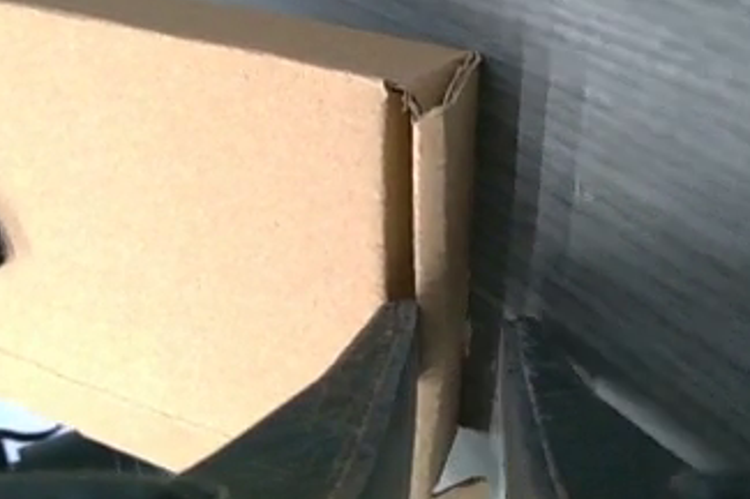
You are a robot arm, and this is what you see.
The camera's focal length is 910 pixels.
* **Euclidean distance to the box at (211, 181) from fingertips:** 0.049 m
